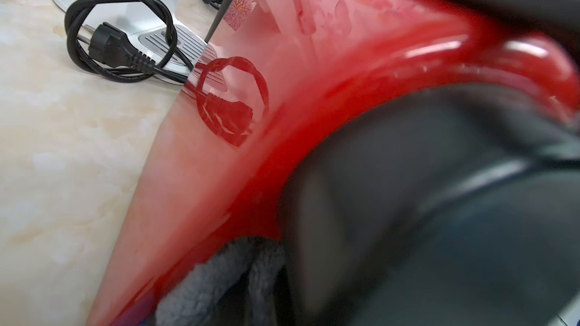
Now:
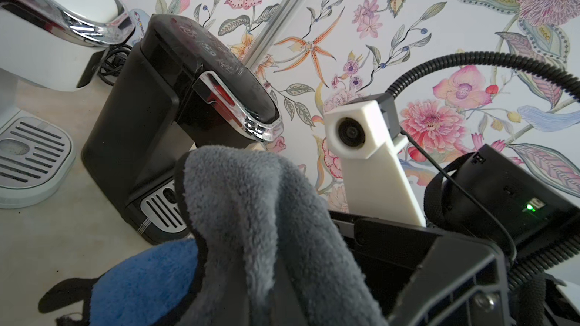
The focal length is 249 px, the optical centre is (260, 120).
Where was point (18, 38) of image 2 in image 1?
out of view
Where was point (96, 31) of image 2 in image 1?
out of view
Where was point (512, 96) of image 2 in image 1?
out of view
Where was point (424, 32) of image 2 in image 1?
out of view
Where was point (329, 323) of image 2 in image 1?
on the gripper
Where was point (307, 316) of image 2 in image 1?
on the gripper
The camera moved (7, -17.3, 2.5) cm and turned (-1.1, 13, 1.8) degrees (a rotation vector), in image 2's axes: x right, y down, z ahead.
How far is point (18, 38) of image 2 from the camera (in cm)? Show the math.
In image 1: out of view, so can't triangulate
Depth by eye: about 19.7 cm
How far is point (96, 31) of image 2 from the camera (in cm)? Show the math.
In image 1: out of view, so can't triangulate
Depth by eye: about 20.8 cm
